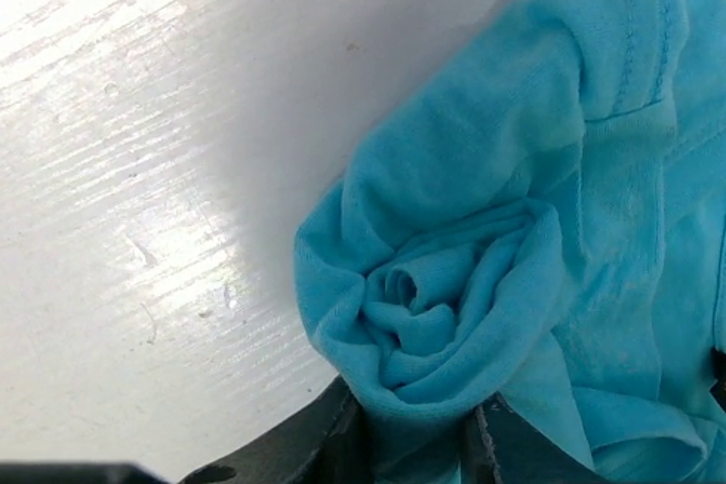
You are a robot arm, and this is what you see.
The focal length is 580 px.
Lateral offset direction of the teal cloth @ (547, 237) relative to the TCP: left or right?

Right.

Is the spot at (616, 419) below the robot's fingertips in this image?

Yes.

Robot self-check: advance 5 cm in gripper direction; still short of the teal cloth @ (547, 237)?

No.

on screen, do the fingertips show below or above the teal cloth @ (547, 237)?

Below.

